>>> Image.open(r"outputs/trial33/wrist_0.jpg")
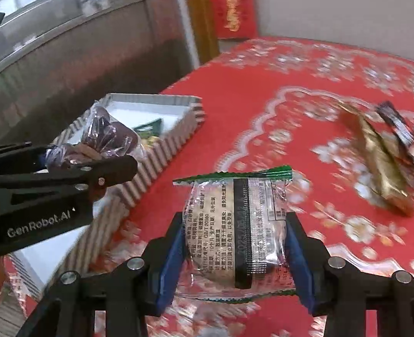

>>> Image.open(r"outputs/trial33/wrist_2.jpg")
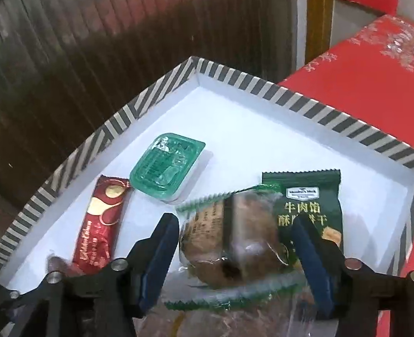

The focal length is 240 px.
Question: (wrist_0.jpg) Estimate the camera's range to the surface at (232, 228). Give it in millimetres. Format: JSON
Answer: {"value_mm": 103}

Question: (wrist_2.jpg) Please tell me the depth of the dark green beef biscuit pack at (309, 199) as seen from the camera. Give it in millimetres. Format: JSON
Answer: {"value_mm": 136}

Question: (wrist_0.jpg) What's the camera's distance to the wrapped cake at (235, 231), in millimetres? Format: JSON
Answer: {"value_mm": 102}

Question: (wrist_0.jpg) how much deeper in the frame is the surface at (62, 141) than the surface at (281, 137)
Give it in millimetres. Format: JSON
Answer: {"value_mm": 77}

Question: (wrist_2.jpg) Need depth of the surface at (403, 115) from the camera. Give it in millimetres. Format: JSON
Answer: {"value_mm": 169}

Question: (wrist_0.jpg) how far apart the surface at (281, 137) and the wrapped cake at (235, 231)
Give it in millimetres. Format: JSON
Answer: {"value_mm": 215}

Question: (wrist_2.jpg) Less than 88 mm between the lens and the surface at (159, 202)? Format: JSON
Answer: {"value": false}

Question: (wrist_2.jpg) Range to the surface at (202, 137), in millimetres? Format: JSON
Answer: {"value_mm": 197}

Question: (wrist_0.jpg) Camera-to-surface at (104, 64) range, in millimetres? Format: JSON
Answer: {"value_mm": 539}

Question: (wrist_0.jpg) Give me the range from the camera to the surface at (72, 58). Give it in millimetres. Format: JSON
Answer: {"value_mm": 463}

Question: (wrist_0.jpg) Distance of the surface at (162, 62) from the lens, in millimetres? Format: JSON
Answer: {"value_mm": 687}

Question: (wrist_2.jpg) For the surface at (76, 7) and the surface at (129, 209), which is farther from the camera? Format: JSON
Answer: {"value": "surface at (76, 7)"}

